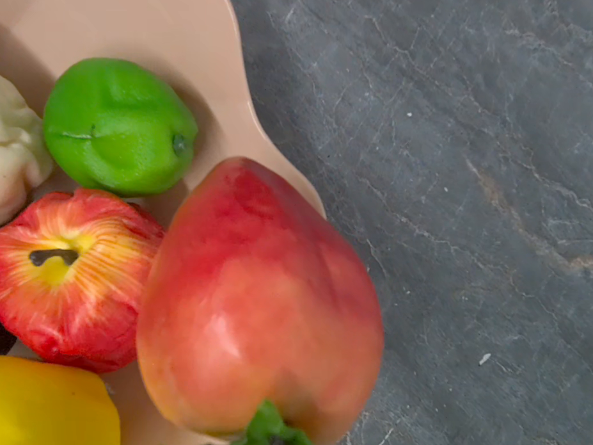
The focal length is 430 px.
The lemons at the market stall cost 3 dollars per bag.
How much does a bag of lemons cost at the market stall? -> 3 dollars
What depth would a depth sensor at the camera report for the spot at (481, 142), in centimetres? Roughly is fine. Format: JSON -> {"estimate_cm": 27}
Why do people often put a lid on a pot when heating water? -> A lid keeps the heat in, so the water boils faster.
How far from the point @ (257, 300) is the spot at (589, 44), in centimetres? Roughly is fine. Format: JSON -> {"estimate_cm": 32}
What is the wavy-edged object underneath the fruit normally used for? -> Holding or serving food
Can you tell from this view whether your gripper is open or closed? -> No, my gripper isn't visible in this view.
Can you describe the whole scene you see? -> Several fruit-like objects sit on a pinkish-beige tray with a wavy edge. There is a large red-orange one with a bit of green at one end, a red and yellow apple, a green lime-like one, and parts of a yellow object and a pale one at the left edge. The tray rests on a dark grey surface with a marbled, veined look.
